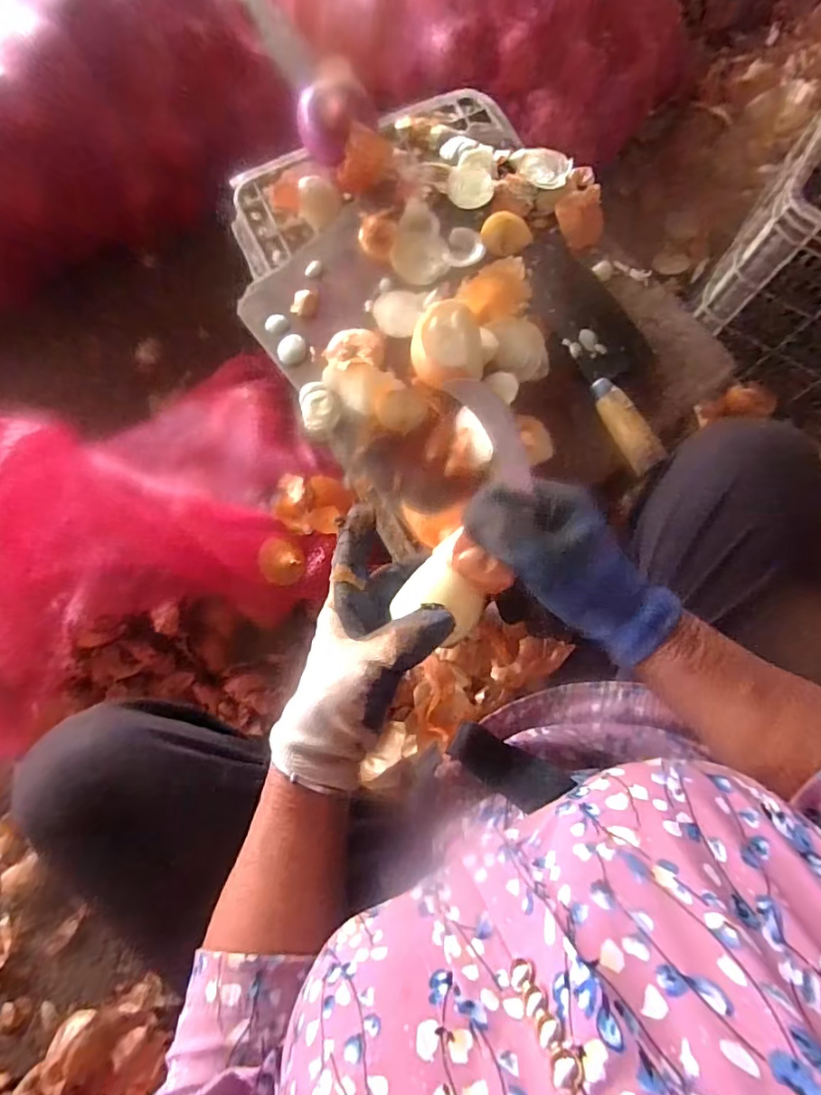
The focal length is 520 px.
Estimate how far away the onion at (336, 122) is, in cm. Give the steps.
Edges: (335, 68), (335, 167)
Real size ~ 9.9 cm
Apparent size = 167 - 68 = 99 px
Depth = focal length * real size / apparent size = 520 * 9.9 / 99 = 52.0 cm
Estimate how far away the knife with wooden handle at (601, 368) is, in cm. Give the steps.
Edges: (539, 236), (665, 455)
Real size ~ 23.0 cm
Apparent size = sqrt((665 - 539)**2 + (455 - 236)**2) = 253 px
Depth = focal length * real size / apparent size = 520 * 23.0 / 253 = 47.3 cm
